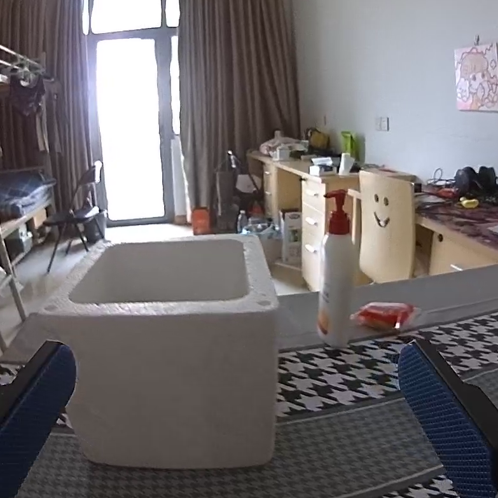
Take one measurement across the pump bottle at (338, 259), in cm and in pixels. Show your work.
Real span ≈ 19.8 cm
Opposite edges: (333, 346), (343, 189)
Apparent span = √((343 − 333)² + (346 − 189)²) = 157 px
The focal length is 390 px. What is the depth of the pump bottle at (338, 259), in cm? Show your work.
Distance = focal length × real span / apparent span = 390 × 19.8 / 157 = 49.2 cm
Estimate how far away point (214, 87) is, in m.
3.704
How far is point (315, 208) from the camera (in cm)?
211.6
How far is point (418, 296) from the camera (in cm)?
60.3
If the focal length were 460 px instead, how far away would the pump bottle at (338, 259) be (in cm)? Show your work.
Distance = focal length × real span / apparent span = 460 × 19.8 / 157 = 58.0 cm
